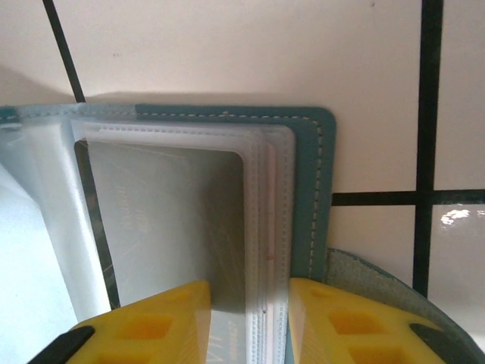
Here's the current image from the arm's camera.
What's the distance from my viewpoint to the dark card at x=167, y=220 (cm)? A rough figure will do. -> approx. 9 centimetres
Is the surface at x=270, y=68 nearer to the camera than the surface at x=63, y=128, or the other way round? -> the surface at x=270, y=68
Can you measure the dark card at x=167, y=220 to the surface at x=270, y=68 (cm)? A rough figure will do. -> approx. 5 centimetres
